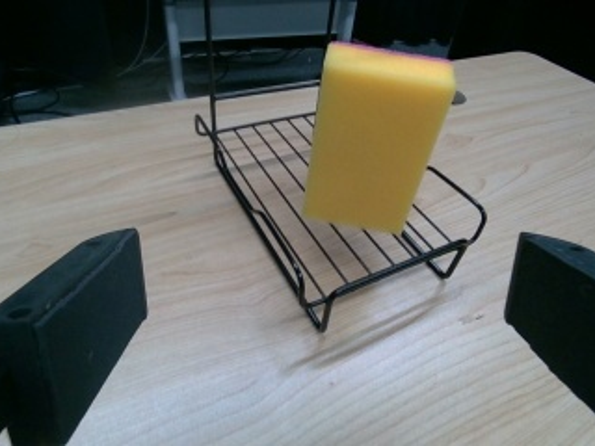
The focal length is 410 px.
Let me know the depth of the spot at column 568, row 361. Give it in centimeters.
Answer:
approx. 7.8 centimeters
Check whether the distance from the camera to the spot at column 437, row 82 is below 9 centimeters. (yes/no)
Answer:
no
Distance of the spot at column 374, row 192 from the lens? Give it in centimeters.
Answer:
approx. 25.3 centimeters
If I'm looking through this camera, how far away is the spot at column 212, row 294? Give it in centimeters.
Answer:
approx. 27.0 centimeters
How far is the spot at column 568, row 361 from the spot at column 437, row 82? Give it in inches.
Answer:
approx. 6.4 inches
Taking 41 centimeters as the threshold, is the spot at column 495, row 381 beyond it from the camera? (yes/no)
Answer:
no
